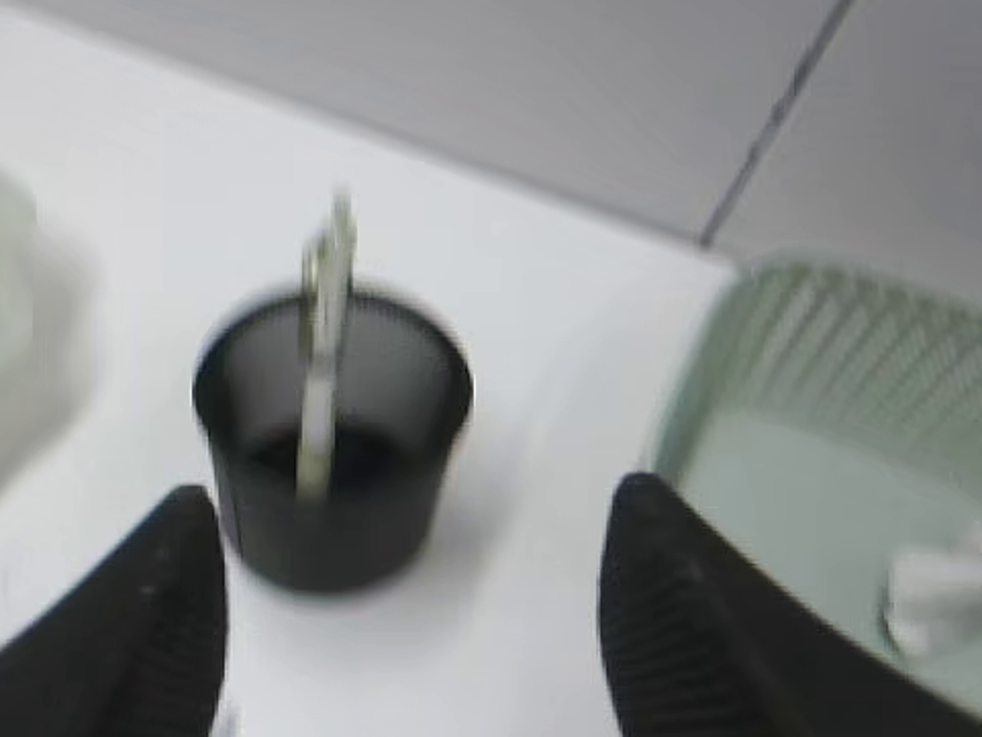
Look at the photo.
### How far in the gripper's pointing direction does the pen holder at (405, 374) lie beyond the fingertips?
Something like 20.4 centimetres.

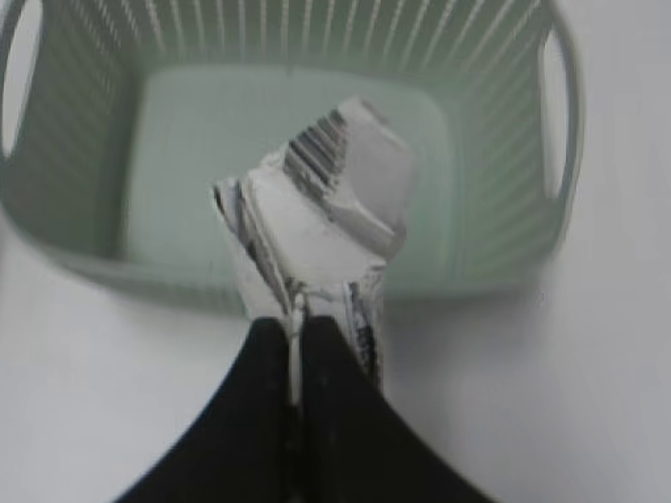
### How far in the gripper's pointing direction does the basket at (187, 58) lie beyond the fingertips?
Something like 23.5 centimetres.

